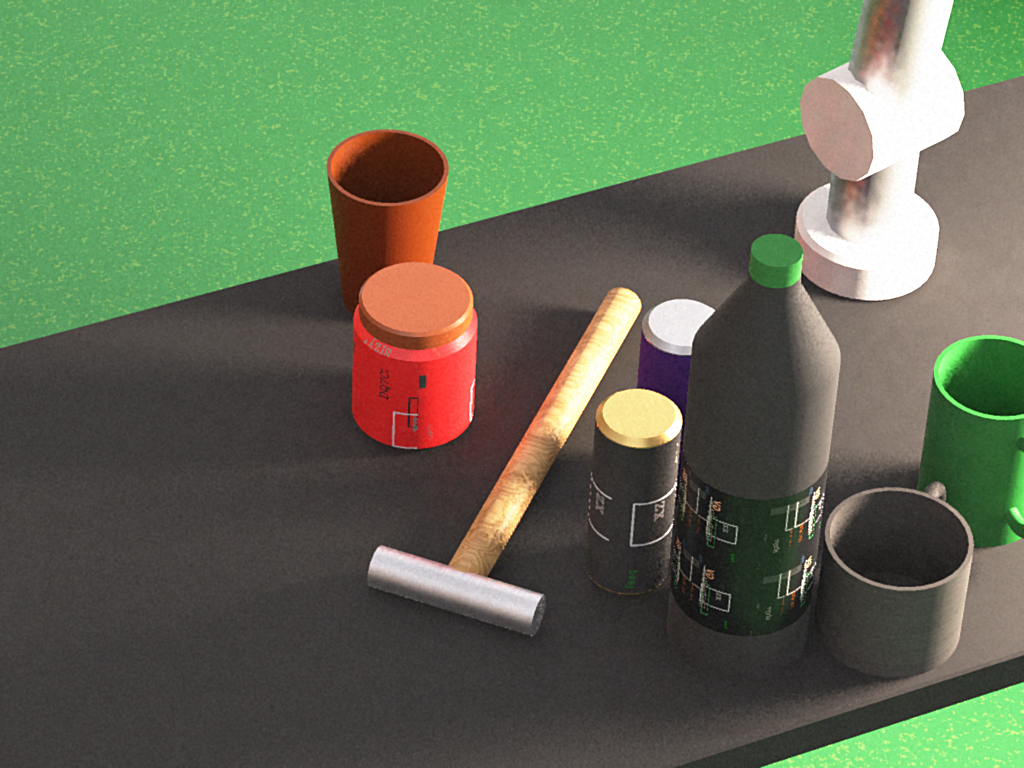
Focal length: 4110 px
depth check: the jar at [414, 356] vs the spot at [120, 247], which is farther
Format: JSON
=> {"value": "spot at [120, 247]"}
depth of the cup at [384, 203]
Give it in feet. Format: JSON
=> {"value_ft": 8.9}
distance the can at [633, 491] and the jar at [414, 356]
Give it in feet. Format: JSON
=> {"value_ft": 0.6}
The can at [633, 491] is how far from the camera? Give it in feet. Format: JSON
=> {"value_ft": 8.3}
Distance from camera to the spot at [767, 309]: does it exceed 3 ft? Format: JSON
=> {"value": true}
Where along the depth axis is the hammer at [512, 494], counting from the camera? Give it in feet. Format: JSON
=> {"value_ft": 8.6}
